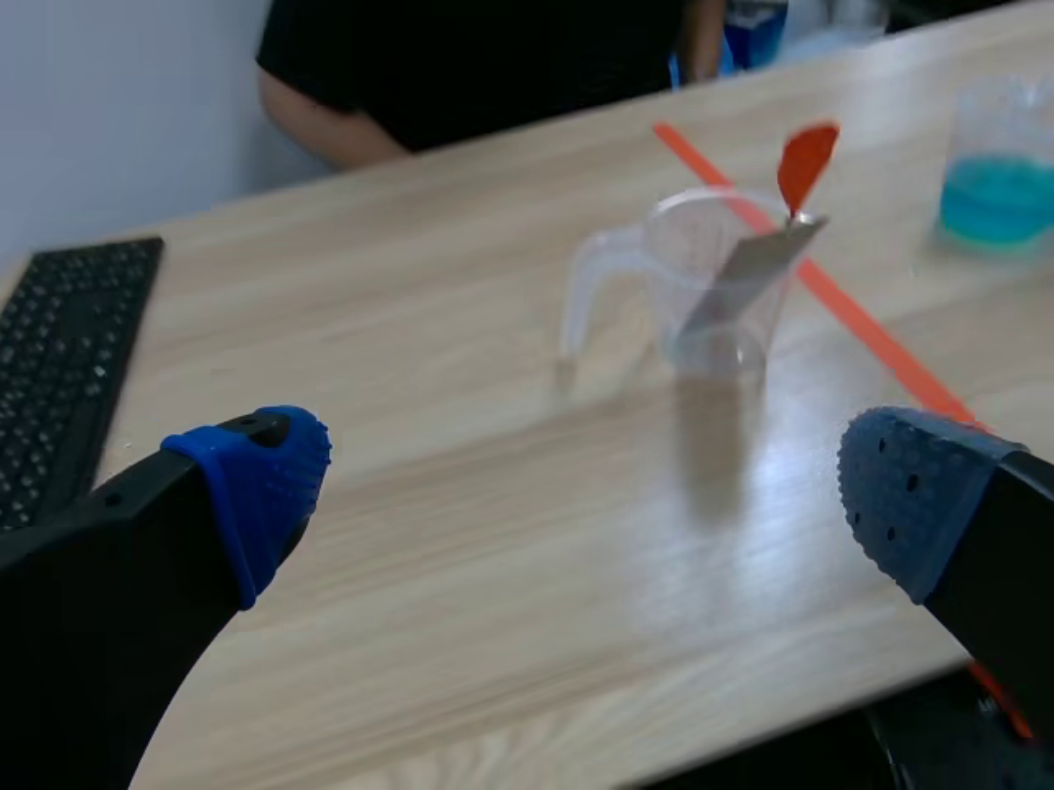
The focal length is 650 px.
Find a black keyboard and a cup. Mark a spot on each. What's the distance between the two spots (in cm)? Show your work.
Black keyboard: pixel (71, 316), depth ~ 51.4 cm
Cup: pixel (689, 234), depth ~ 40.1 cm
Offset in the image plane ~ 46.8 cm
Depth offset = 51.4 - 40.1 = 11.3 cm
Distance = sqrt(offset in the image plane**2 + depth offset**2) = sqrt(46.8**2 + 11.3**2) = 48.1 cm
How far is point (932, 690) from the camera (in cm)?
29.3
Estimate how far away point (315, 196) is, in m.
0.621
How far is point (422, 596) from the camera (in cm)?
33.1
